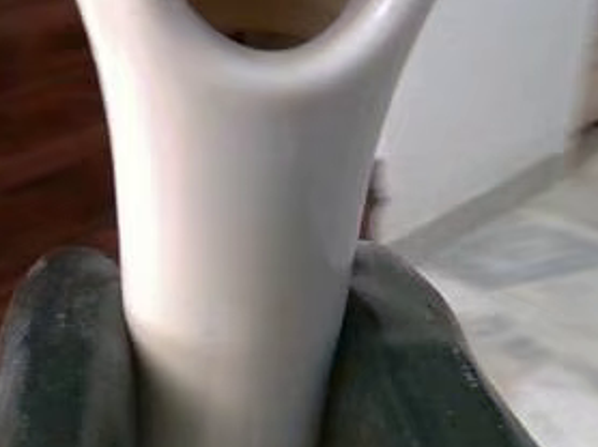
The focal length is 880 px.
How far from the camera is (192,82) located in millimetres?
62

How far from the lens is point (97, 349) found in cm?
7.4

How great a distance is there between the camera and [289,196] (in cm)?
6.8

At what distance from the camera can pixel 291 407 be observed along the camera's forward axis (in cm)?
8.3

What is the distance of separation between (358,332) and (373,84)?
26mm

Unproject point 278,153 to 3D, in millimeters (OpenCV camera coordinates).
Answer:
(-2, -5, 66)

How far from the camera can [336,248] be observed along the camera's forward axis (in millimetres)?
75

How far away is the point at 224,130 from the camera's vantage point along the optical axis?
0.209 feet

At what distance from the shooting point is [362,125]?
0.069m

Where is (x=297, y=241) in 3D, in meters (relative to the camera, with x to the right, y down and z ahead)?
(0.000, 0.001, 0.071)

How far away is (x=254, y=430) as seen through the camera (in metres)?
0.083

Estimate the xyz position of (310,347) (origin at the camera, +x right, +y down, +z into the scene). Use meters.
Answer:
(0.001, 0.011, 0.079)

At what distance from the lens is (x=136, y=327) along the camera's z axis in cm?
7.8
